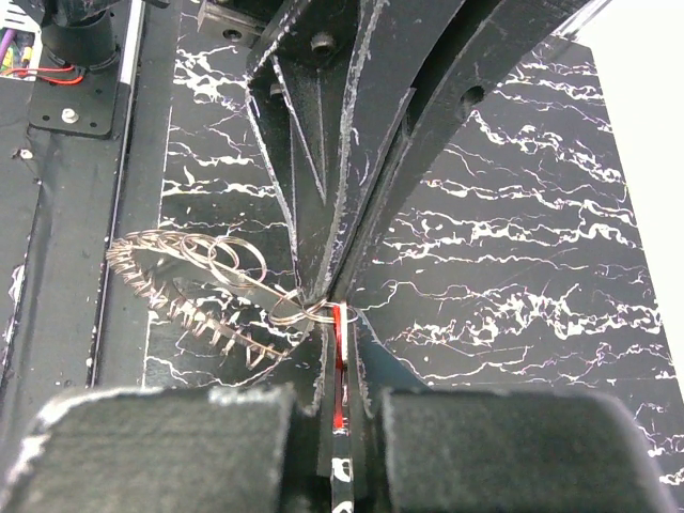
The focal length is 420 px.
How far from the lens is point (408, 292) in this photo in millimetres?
486

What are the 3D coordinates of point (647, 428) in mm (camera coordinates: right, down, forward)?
(400, 222, 549)

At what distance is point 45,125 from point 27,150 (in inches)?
1.15

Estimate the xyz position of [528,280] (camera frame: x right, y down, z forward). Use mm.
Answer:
(242, 26, 553)

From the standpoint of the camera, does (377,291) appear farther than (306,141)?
Yes

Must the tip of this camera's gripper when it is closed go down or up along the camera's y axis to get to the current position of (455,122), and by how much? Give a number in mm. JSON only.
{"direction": "up", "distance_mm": 58}

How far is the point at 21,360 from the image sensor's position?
0.342m

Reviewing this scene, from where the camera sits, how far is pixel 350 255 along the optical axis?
13.3 centimetres

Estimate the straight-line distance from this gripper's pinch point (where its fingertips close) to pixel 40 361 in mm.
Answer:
328

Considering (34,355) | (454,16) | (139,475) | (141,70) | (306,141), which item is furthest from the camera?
(141,70)

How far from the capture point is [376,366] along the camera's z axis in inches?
3.59

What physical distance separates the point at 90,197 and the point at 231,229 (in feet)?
0.441

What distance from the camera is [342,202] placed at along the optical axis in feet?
0.388

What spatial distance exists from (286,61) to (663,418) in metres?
0.684

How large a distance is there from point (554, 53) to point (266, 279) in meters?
0.654

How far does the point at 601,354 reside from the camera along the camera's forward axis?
0.560 meters

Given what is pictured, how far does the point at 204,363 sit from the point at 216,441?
0.389 meters

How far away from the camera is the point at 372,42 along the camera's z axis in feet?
0.299

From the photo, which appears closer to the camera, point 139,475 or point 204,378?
point 139,475

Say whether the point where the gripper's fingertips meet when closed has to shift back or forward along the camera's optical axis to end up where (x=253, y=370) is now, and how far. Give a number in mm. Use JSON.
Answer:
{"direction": "forward", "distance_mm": 255}

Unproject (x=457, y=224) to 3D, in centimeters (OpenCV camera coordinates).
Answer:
(14.4, -4.7, 54.0)

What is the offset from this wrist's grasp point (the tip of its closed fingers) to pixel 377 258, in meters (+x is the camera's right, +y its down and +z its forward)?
(0.038, -0.023, 0.337)

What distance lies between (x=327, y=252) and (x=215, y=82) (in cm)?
43.3

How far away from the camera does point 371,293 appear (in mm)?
470

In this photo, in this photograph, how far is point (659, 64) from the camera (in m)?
0.652

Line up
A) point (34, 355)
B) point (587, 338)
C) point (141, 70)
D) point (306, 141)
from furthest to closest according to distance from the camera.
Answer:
point (587, 338) → point (141, 70) → point (34, 355) → point (306, 141)

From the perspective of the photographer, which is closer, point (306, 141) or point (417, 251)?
point (306, 141)
